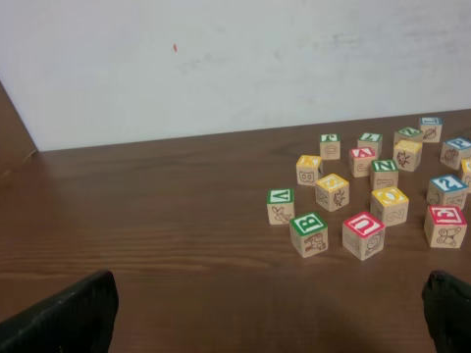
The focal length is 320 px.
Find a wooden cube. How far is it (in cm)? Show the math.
Position in the image: (364, 228)
Edge pixels: (343, 246), (383, 224)
Span in the image = sqrt((383 - 343)^2 + (246 - 224)^2) = 46 px
Actual span ≈ 4.5 cm
Depth = focal length * actual span / span in the image = 320 * 4.5 / 46 = 31.3 cm
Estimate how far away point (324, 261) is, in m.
0.317
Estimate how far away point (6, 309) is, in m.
0.314
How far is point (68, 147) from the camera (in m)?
0.667
